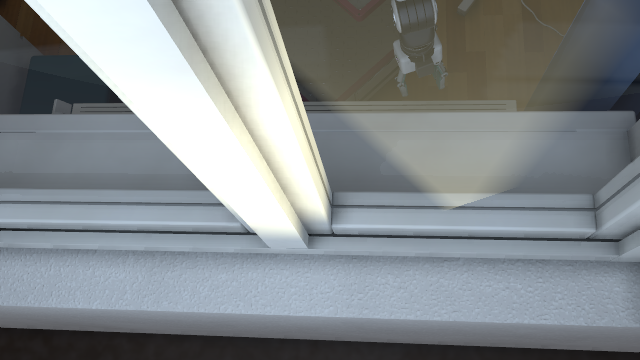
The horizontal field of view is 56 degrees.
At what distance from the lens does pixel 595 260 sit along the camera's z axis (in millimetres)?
1080

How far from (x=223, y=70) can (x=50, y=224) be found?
2.521ft

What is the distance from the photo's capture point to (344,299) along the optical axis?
3.635 ft

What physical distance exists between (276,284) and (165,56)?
2.457 ft

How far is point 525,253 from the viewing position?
41.27 inches

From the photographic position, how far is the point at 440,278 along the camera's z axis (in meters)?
1.100

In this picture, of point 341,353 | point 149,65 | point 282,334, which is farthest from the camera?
point 341,353

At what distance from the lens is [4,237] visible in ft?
3.825

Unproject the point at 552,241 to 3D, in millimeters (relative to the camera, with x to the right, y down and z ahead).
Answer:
(403, 106, 1050)

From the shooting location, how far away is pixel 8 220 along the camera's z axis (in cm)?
112.9

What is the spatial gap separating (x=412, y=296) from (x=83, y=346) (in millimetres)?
1319

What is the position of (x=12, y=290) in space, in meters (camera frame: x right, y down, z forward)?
(-0.600, 0.216, 1.184)

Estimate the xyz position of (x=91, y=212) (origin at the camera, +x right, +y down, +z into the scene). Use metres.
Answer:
(-0.420, 0.060, 1.114)

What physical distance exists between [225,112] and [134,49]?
130 millimetres

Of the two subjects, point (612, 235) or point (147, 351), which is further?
point (147, 351)

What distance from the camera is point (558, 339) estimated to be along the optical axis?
1.410 meters

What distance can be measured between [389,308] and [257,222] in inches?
12.90

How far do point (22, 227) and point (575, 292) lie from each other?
103.6 cm

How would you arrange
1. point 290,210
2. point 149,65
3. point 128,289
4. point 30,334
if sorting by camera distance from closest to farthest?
point 149,65 → point 290,210 → point 128,289 → point 30,334

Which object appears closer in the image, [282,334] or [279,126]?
[279,126]

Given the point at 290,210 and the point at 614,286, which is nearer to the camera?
the point at 290,210

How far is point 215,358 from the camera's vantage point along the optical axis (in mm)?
1908

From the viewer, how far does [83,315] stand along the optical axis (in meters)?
1.336
